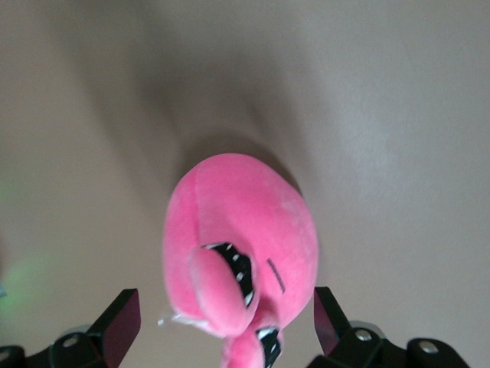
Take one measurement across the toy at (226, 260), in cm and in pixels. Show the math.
Real size ≈ 14.2 cm
Opposite edges: (163, 260), (317, 260)
Size in the image = 317 - 163 = 154 px
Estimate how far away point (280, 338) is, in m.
0.228
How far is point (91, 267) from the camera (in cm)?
44.2
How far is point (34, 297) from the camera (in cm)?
48.6
